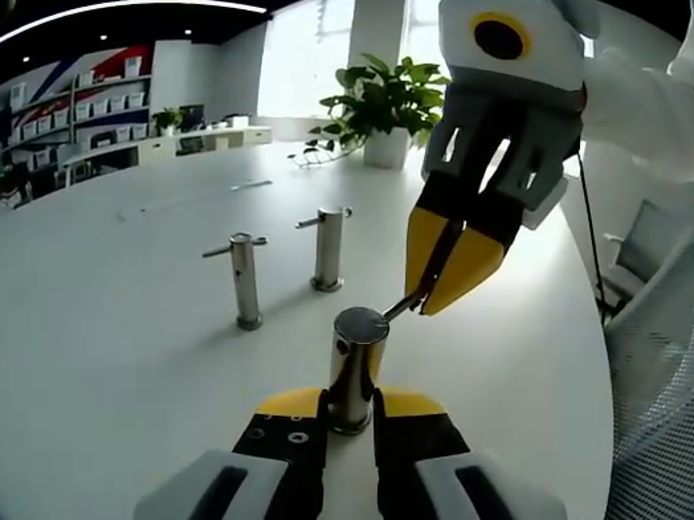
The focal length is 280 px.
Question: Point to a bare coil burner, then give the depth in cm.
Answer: not visible

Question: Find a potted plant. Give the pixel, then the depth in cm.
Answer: x=383, y=105, 71.1 cm

